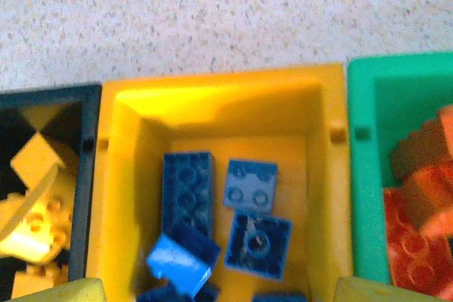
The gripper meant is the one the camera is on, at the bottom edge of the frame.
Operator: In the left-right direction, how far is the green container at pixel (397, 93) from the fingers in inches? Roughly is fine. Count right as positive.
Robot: 3
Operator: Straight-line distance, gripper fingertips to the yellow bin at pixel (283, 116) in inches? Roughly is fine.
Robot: 4
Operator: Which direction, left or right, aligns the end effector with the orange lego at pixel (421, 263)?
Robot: right
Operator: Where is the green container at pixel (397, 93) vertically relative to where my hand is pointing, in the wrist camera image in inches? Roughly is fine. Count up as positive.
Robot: 2
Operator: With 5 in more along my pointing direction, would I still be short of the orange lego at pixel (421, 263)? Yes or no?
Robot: no
